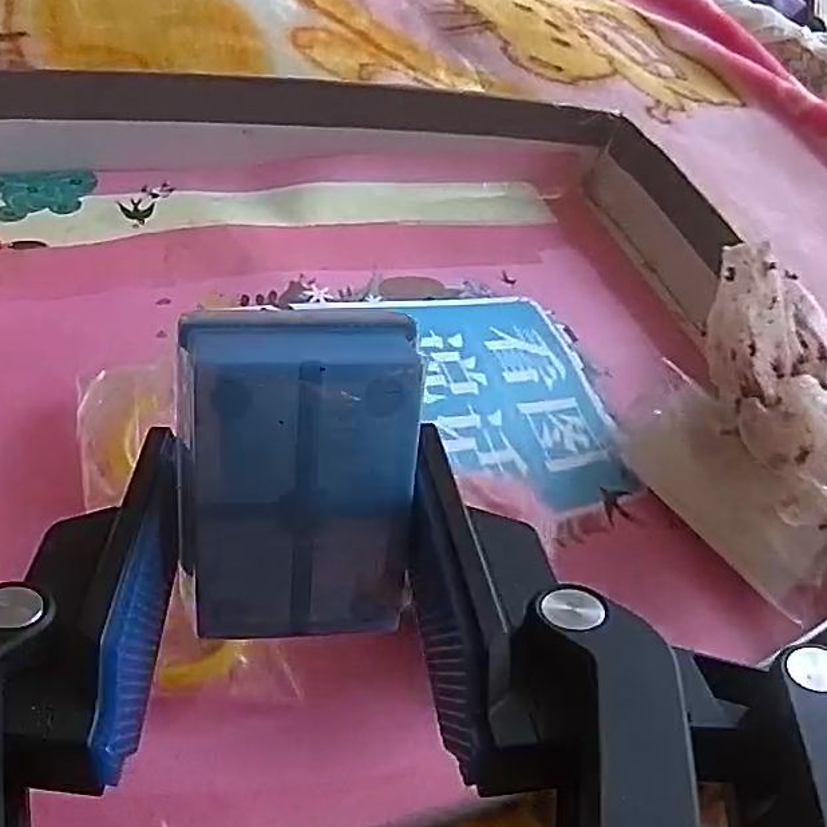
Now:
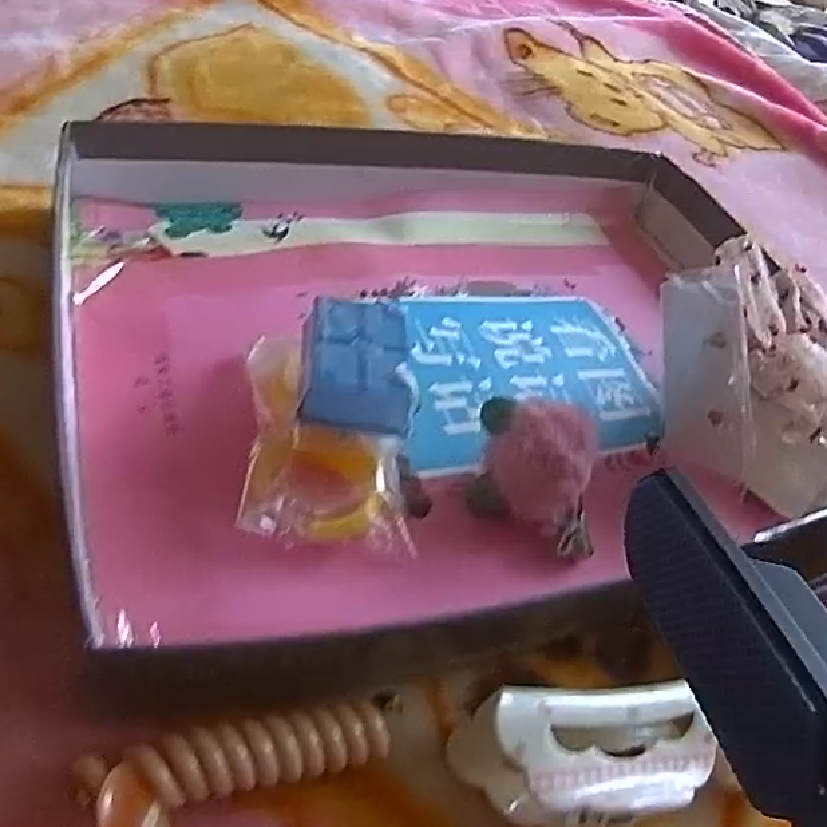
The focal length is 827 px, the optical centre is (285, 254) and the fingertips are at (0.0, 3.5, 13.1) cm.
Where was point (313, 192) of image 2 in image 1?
[189, 157]
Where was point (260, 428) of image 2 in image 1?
[90, 504]
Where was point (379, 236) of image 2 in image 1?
[268, 215]
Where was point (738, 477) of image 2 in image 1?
[710, 541]
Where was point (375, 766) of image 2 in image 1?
out of view
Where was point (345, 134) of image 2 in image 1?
[236, 84]
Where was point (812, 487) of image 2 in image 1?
[801, 560]
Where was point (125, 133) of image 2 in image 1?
out of view
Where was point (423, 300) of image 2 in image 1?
[323, 307]
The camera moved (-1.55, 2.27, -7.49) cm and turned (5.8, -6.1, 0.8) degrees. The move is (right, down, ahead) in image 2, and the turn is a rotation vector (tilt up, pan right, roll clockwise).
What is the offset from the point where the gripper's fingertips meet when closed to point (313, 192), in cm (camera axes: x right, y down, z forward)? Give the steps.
Same point in image 1: (189, 157)
Lens distortion: small
With the camera's turn undone = (189, 157) rotated by (-5.8, 6.1, -0.8) degrees = (277, 242)
Parallax in y = 242 − 192 = 50 px
Pixels from centre = 242 − 254 = -12 px
Depth = (focal length × move down − pixels from centre × move ahead) ÷ parallax = (827 × 2.27 − (-12) × (-7.49)) ÷ 50 = (1877.29 − 89.88) ÷ 50 = 1787.41 ÷ 50 = 35.7 cm
Right of the camera = (x − centre x) × depth ÷ focal length = (313 − 285) × 35.7 ÷ 827 = 1.2 cm
Down from the camera = (y − centre y) × depth ÷ focal length = (192 − 254) × 35.7 ÷ 827 = -2.7 cm
From the fingertips = (right, down, depth) − fingertips = (1.2, -2.7, 35.7) − (0.0, 3.5, 13.1) = (1.2, -6.2, 22.6) cm
Would closing now pinch that exact spot? no
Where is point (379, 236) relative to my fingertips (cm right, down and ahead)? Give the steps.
Same point in image 1: (268, 215)
Lens distortion: small
With the camera's turn undone = (268, 215) rotated by (-5.8, 6.1, -0.8) degrees = (356, 299)
Parallax in y = 299 − 236 = 63 px
Pixels from centre = 299 − 254 = 45 px
Depth = (focal length × move down − pixels from centre × move ahead) ÷ parallax = (827 × 2.27 − 45 × (-7.49)) ÷ 63 = (1877.29 − (-337.05)) ÷ 63 = 2214.34 ÷ 63 = 35.1 cm
Right of the camera = (x − centre x) × depth ÷ focal length = (379 − 285) × 35.1 ÷ 827 = 4.0 cm
Down from the camera = (y − centre y) × depth ÷ focal length = (236 − 254) × 35.1 ÷ 827 = -0.8 cm
From the fingertips = (right, down, depth) − fingertips = (4.0, -0.8, 35.1) − (0.0, 3.5, 13.1) = (4.0, -4.3, 22.0) cm
Would closing now pinch that exact spot? no
